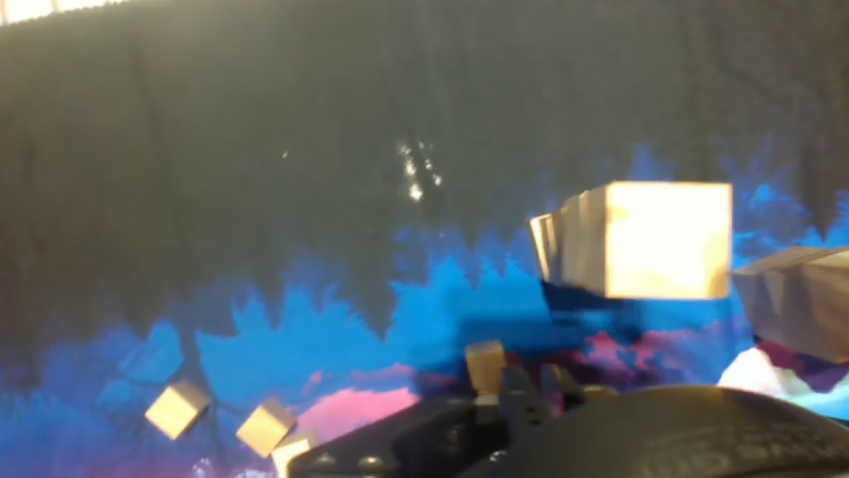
- 0.84 inches wide hole, the large square cube seen at (646, 230) pass or not
(A) Yes (B) No
- (B)
- What is the distance between the camera and the large square cube seen at (646, 230)?
(A) 10.2 inches (B) 5.2 inches
- (A)
